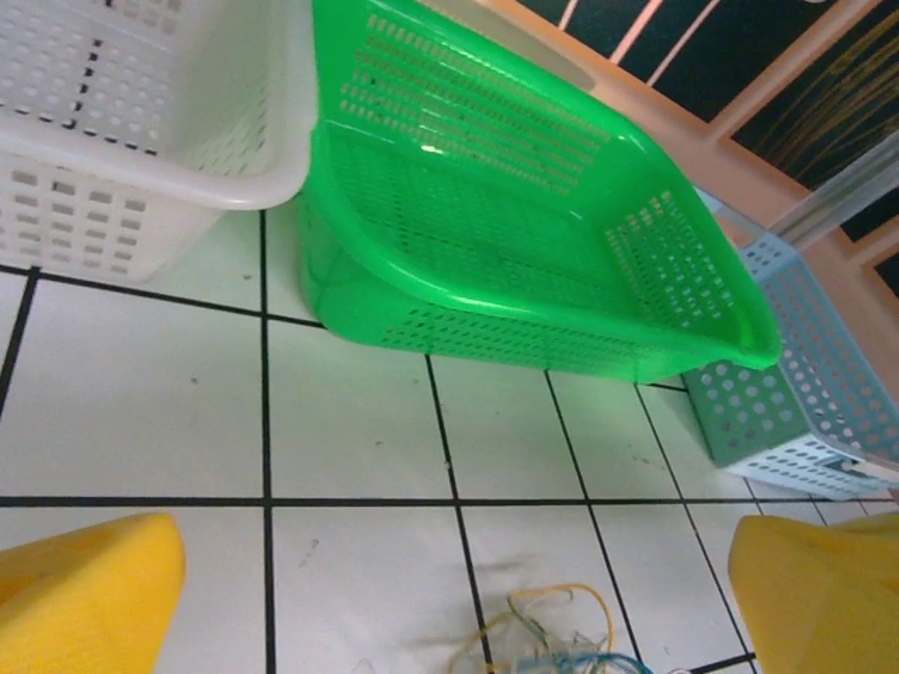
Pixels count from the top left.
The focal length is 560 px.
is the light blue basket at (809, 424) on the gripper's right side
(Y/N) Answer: Y
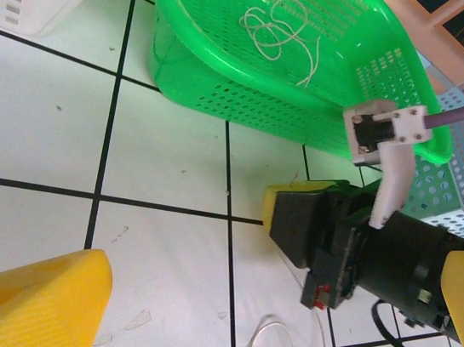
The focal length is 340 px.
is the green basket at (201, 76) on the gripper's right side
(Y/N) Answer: N
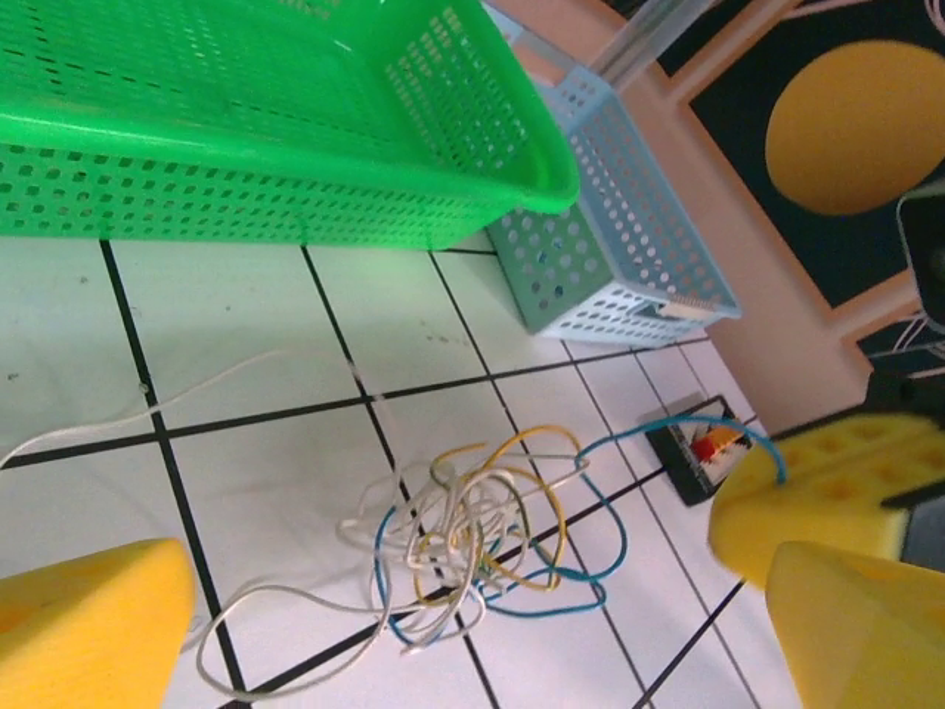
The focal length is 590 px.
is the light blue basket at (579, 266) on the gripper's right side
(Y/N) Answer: Y
